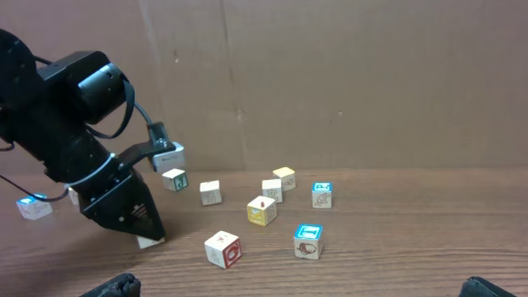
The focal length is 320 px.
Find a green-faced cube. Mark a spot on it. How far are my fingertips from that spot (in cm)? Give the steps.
Where the fingertips would meet: at (307, 293), depth ≈ 9.5 cm
Green-faced cube: at (174, 186), depth ≈ 57.4 cm
Forward = object depth − fingertip depth = 57.4 − 9.5 = 47.9 cm
Right of the fingertips ≈ -24.0 cm
Down from the fingertips ≈ -1.6 cm
Total distance = √(forward² + right² + down²) = √(47.9² + (-24.0)² + (-1.6)²) = 53.6 cm
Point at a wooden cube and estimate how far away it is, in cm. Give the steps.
Position in the image: (222, 245)
Opposite edges: (208, 260), (238, 238)
Size in the image = √((238 − 208)² + (260 − 238)²) = 37 px
Actual size ≈ 4.7 cm
Distance = focal length × actual size / size in the image = 320 × 4.7 / 37 = 40.6 cm
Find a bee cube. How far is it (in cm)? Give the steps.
Position in the image: (307, 239)
Opposite edges: (308, 224), (308, 258)
Size in the image = 258 − 224 = 34 px
Actual size ≈ 4.1 cm
Distance = focal length × actual size / size in the image = 320 × 4.1 / 34 = 38.6 cm
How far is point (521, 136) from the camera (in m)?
0.588
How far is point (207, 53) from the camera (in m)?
0.566
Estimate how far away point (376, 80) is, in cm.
56.4
